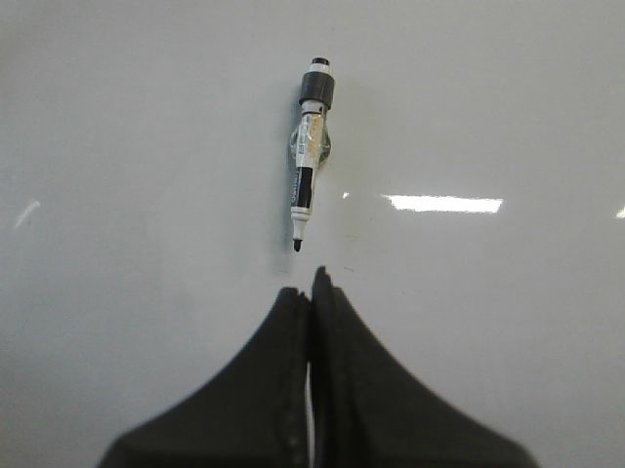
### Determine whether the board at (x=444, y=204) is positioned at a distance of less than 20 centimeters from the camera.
no

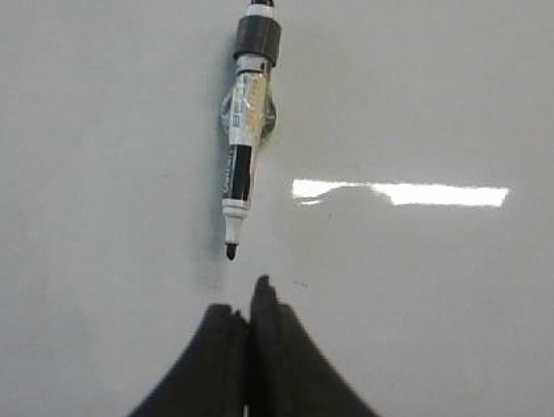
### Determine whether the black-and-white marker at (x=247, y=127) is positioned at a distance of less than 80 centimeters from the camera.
yes

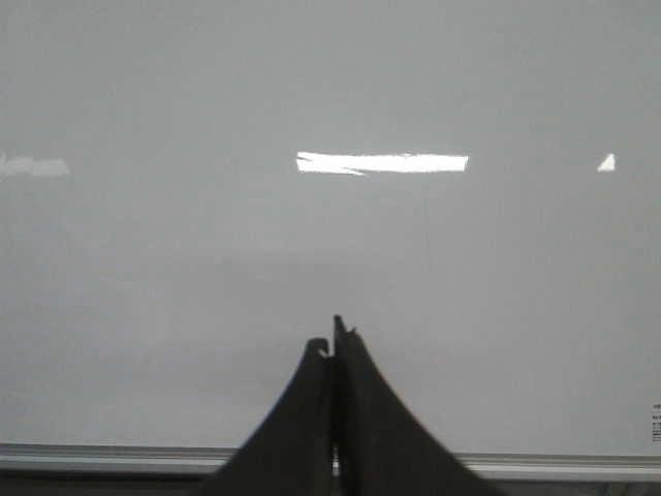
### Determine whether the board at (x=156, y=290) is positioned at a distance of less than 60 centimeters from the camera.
yes

